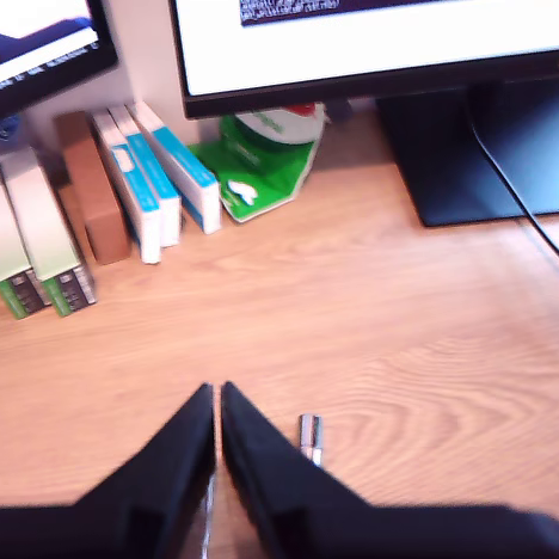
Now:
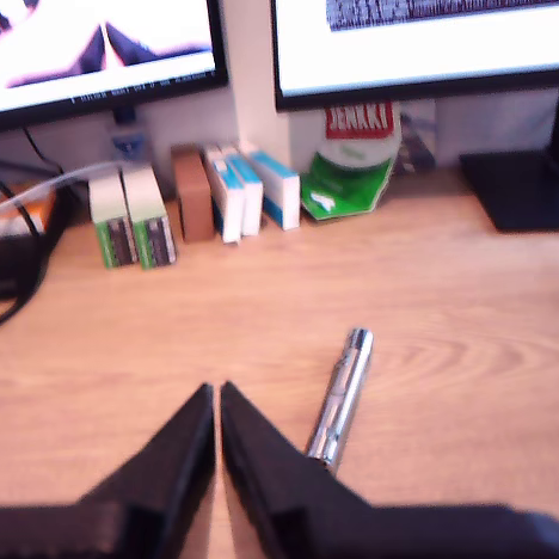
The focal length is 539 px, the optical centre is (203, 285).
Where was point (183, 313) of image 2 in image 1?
[119, 385]
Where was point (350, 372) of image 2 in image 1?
hidden
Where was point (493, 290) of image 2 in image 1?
[426, 322]
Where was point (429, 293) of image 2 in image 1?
[366, 330]
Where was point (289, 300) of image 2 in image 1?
[229, 353]
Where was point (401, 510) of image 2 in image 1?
on the gripper
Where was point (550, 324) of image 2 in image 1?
[481, 369]
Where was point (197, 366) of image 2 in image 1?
hidden
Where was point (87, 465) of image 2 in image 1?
out of view
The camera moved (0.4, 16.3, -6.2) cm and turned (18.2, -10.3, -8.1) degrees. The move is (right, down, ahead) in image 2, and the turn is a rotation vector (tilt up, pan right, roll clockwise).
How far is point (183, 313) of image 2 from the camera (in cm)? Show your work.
Same point in image 1: (119, 385)
Lens distortion: small
Corrected for the turn = (119, 385) rotated by (-18.2, 10.3, 8.1) degrees = (185, 569)
Shift in y = 569 - 313 = 256 px
Pixels from centre = 569 - 285 = 284 px
Depth = (focal length · move down - pixels from centre · move ahead) / shift = (539 · 16.3 - 284 · (-6.2)) / 256 = (8785.7 - (-1760.8)) / 256 = 10546.5 / 256 = 41.2 cm
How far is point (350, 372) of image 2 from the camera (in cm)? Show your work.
Same point in image 1: hidden, so can't triangulate
Depth by eye ≈ 31.0 cm
